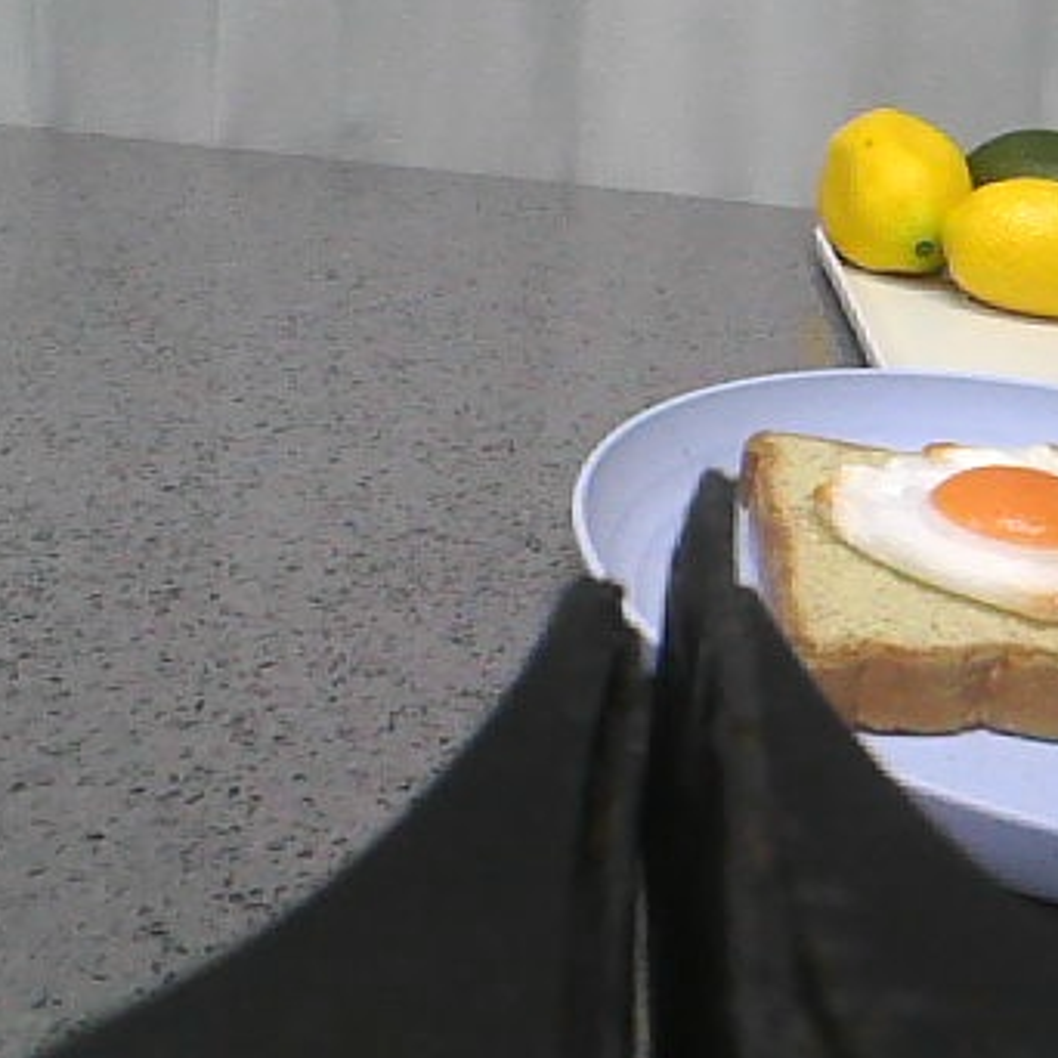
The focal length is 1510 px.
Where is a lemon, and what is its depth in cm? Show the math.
Location: (892, 180)
Opposite edges: (865, 268), (915, 119)
Apparent span = √((915 − 865)² + (268 − 119)²) = 157 px
Actual span ≈ 7.0 cm
Depth = focal length × actual span / apparent span = 1510 × 7.0 / 157 = 67.3 cm
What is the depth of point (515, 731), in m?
0.095
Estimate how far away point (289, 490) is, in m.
0.400
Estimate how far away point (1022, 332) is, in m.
0.603
